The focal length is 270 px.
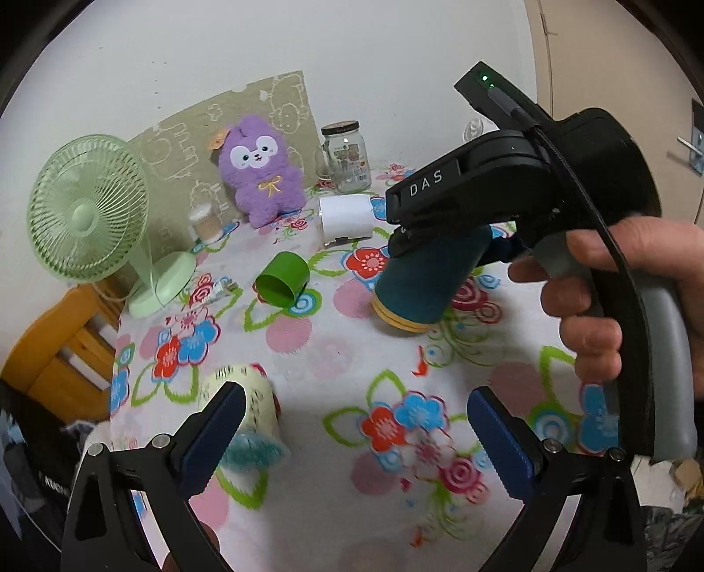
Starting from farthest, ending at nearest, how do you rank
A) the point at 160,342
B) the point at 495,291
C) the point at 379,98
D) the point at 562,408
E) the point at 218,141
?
the point at 379,98
the point at 218,141
the point at 160,342
the point at 495,291
the point at 562,408

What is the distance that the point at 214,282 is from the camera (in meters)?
0.387

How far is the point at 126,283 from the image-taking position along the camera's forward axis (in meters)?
0.446

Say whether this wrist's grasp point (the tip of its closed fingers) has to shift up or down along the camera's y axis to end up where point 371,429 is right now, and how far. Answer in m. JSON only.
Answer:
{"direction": "down", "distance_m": 0.062}

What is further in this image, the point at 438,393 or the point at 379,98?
the point at 379,98

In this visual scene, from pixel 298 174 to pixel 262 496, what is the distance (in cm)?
51.1

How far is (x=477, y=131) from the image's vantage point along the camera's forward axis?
569mm

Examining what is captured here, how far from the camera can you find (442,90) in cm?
57.9

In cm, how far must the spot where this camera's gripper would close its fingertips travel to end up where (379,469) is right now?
9.8

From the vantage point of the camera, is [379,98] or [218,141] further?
[379,98]

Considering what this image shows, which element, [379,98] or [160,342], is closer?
[160,342]

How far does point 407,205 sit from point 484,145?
5.0 centimetres

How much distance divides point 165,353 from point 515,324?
1.389 feet

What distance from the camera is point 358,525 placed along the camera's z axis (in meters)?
0.146

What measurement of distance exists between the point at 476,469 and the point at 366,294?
0.689ft

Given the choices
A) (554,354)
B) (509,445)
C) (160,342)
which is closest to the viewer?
(509,445)

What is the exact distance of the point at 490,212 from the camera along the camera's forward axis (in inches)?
4.36

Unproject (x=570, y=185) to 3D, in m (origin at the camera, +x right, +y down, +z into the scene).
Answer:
(0.074, -0.042, 0.064)

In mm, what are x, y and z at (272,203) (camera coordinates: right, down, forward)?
(-150, -191, 457)

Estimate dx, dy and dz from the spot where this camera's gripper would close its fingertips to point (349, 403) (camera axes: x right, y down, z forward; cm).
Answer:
(-0.4, 4.7, 8.7)

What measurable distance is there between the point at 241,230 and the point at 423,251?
0.433 meters

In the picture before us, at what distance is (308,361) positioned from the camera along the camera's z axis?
25.5cm

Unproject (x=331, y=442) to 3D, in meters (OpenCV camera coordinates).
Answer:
(-0.018, 0.108, 0.196)

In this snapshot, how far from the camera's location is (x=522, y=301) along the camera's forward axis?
250 mm

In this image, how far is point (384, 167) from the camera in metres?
0.583

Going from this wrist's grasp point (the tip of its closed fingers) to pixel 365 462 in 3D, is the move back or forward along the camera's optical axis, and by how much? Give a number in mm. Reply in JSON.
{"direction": "forward", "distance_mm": 50}

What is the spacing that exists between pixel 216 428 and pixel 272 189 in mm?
454
